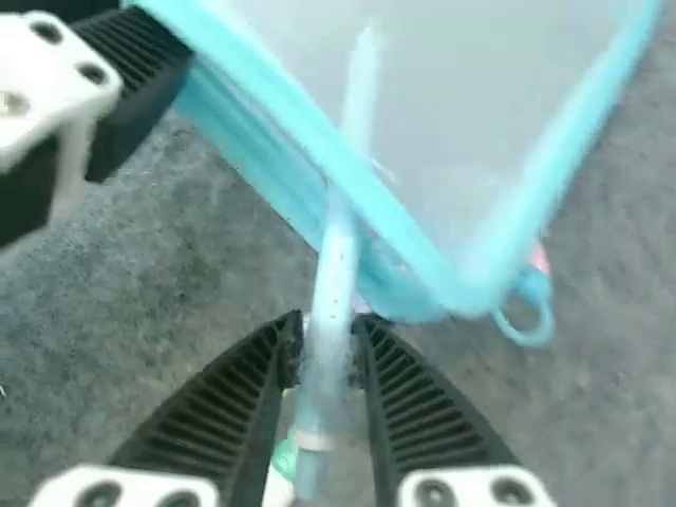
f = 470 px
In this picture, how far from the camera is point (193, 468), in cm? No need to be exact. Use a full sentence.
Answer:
The range from the camera to point (193, 468) is 8 cm.
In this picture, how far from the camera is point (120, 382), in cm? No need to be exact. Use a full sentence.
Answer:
The range from the camera to point (120, 382) is 22 cm.
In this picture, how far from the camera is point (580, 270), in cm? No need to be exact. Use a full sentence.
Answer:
The range from the camera to point (580, 270) is 24 cm.
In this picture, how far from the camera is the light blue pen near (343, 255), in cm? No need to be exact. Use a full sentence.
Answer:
The range from the camera to the light blue pen near (343, 255) is 14 cm.
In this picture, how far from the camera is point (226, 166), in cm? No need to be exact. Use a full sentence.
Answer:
The range from the camera to point (226, 166) is 22 cm.
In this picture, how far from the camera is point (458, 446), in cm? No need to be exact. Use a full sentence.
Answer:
The range from the camera to point (458, 446) is 9 cm.
